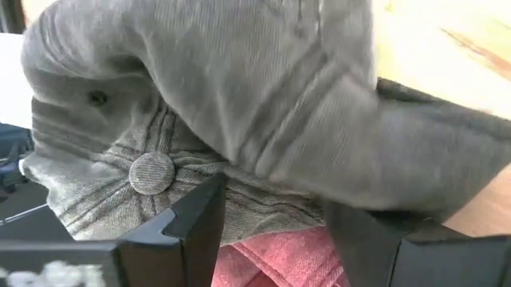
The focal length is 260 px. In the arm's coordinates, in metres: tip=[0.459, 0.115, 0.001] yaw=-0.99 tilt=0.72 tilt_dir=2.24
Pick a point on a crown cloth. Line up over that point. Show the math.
Crown cloth: pixel (263, 202)
Going straight down, the gripper lands at: (279, 188)
Gap right in the picture ~ 0.002 m
Gap up in the picture ~ 0.001 m
Picture right, in the arm's axes = (cos(yaw), sin(yaw)) = (cos(-0.99), sin(-0.99)) = (0.549, -0.836)
Picture up, in the arm's axes = (-sin(yaw), cos(yaw)) = (0.836, 0.549)
Move = gap right * picture right + gap up * picture up = 0.002 * (0.549, -0.836) + 0.001 * (0.836, 0.549) = (0.002, -0.001) m
New position = tip + move = (0.459, 0.115) + (0.002, -0.001) = (0.461, 0.114) m
Distance to move = sqrt(0.002**2 + (-0.001)**2) = 0.002 m
Lined up to begin with (within 0.02 m)? 0.002 < 0.02, so yes
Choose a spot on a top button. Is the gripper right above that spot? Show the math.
Top button: pixel (152, 173)
Going straight down, the gripper lands at: (279, 188)
Gap right in the picture ~ -0.037 m
Gap up in the picture ~ 0.010 m
Picture right, in the arm's axes = (cos(yaw), sin(yaw)) = (cos(-0.99), sin(-0.99)) = (0.549, -0.836)
Picture up, in the arm's axes = (-sin(yaw), cos(yaw)) = (0.836, 0.549)
Move = gap right * picture right + gap up * picture up = -0.037 * (0.549, -0.836) + 0.010 * (0.836, 0.549) = (-0.012, 0.036) m
New position = tip + move = (0.459, 0.115) + (-0.012, 0.036) = (0.447, 0.151) m
Distance to move = sqrt((-0.012)**2 + 0.036**2) = 0.038 m
Lined up (within 0.02 m)? 0.038 >= 0.02, so no
